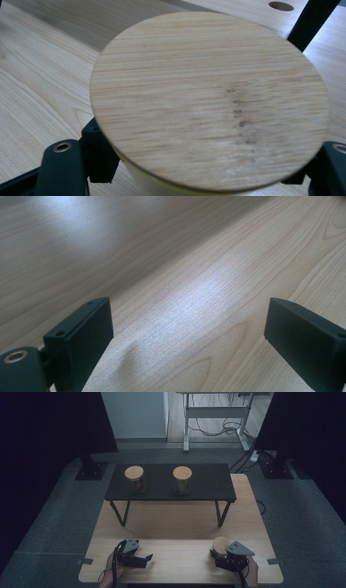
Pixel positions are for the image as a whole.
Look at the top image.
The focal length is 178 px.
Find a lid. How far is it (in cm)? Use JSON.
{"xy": [208, 98], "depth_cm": 4.4}
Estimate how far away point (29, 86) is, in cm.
19.3
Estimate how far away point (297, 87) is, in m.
0.047
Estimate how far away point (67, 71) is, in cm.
21.1
